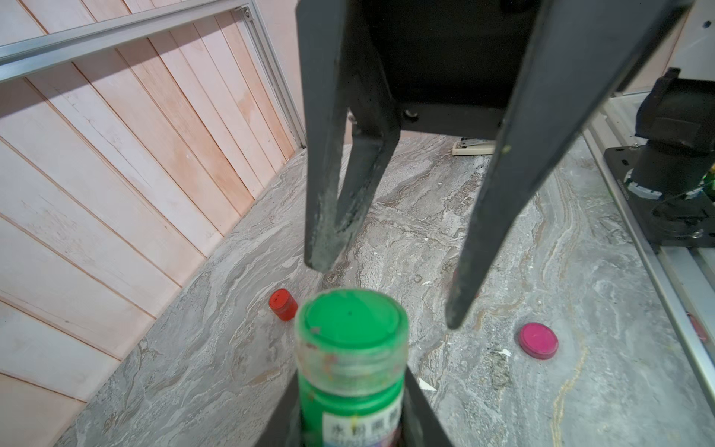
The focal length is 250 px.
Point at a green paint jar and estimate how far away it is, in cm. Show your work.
Location: (351, 326)
Opposite edges: (298, 368), (405, 368)
Size in pixels = 405 - 298 = 107 px
Real size ≈ 2.8 cm
Depth = focal length · real size / size in pixels = 250 · 2.8 / 107 = 6.5 cm
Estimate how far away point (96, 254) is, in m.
0.41
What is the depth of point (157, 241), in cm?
48.2
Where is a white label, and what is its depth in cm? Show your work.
Location: (368, 430)
Opposite edges: (322, 419), (399, 419)
Size in pixels = 399 - 322 = 77 px
Real size ≈ 2.1 cm
Depth = focal length · real size / size in pixels = 250 · 2.1 / 77 = 6.8 cm
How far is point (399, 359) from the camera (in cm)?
6.3
